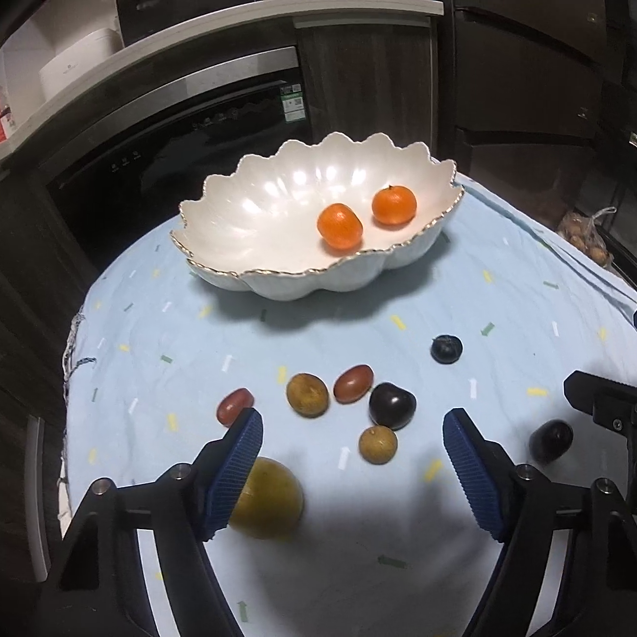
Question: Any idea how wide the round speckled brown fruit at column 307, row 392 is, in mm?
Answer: approx. 26 mm

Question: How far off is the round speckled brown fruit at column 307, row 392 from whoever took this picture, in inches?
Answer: approx. 7.1 in

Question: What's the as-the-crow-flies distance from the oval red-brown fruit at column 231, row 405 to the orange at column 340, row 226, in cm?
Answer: approx. 17.2 cm

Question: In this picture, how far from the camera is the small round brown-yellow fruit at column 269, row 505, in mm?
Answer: approx. 125 mm

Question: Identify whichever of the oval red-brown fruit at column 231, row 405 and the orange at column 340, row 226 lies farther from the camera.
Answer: the orange

